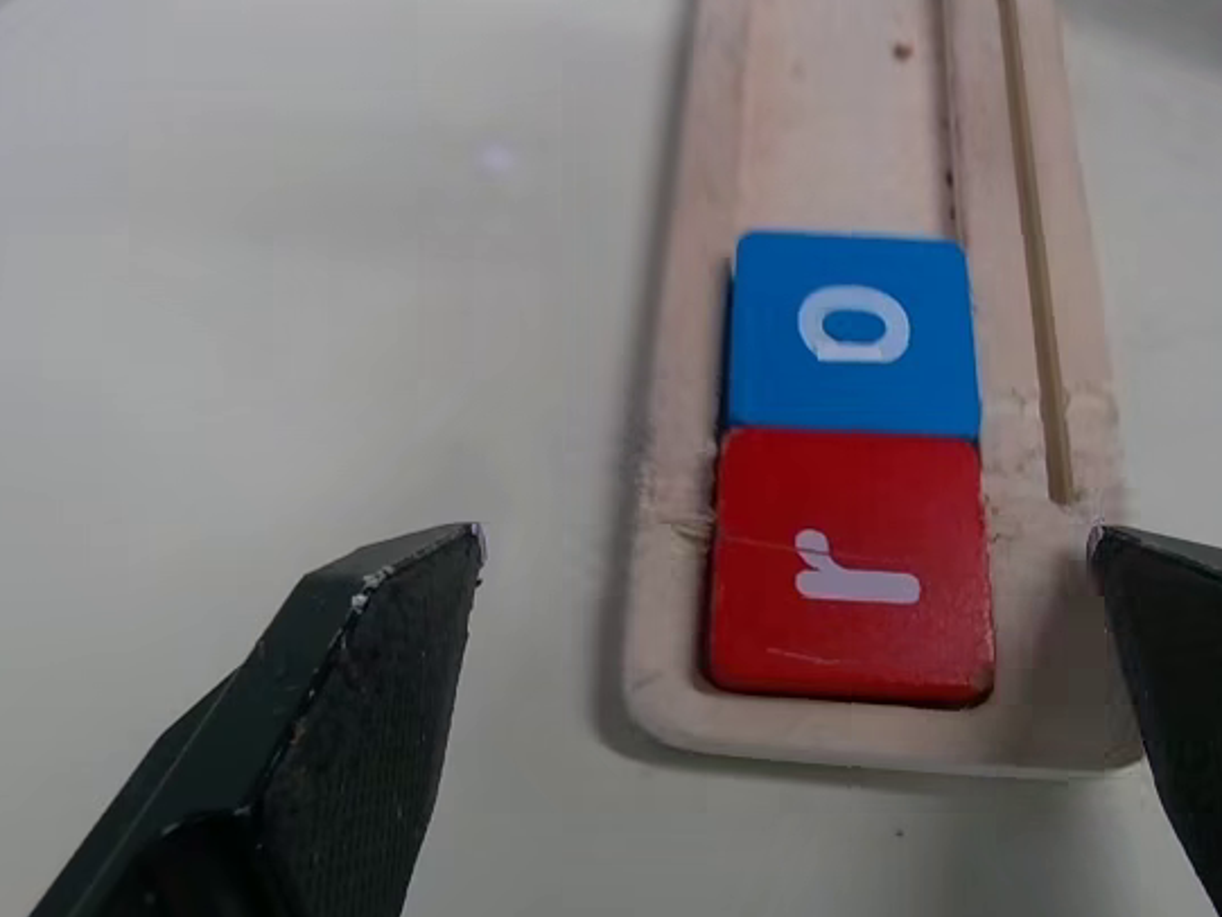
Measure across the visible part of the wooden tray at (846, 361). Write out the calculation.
Physical size: about 5.8 cm
Edge pixels: (653, 361), (1107, 361)
Apparent size = 1107 - 653 = 454 px
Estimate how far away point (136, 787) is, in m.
0.06
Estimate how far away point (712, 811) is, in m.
0.09
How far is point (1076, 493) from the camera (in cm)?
10.6
